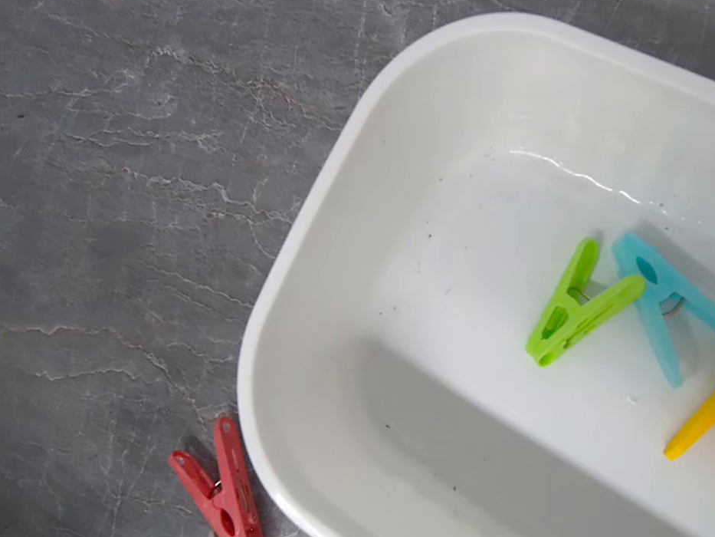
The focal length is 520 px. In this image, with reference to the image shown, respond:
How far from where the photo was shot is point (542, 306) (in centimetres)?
20.0

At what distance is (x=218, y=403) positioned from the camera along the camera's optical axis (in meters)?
0.249

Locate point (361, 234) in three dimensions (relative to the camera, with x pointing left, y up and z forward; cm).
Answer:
(-0.3, 1.1, 19.0)

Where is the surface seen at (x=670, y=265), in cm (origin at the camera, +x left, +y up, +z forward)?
(-11.6, 0.1, 17.7)

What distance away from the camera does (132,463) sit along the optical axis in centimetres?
26.0

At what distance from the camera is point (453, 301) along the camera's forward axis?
0.702 feet

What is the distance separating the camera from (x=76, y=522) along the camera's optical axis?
26.5 centimetres

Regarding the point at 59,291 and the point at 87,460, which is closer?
the point at 87,460

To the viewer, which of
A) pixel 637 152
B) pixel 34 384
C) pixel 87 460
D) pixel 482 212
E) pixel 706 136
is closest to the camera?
pixel 706 136

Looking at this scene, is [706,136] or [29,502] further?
[29,502]

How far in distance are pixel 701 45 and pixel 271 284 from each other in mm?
193

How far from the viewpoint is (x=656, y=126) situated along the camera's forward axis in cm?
16.9

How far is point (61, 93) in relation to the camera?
32.3 cm

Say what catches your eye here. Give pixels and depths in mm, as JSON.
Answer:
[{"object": "storage box", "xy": [330, 259], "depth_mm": 182}, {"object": "green clothespin", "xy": [577, 308], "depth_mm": 184}, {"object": "blue clothespin", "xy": [667, 308], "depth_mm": 181}]

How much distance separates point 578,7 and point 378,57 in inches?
3.59

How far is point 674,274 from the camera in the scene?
176 millimetres

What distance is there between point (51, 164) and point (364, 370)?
0.693 feet

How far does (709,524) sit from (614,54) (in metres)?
0.155
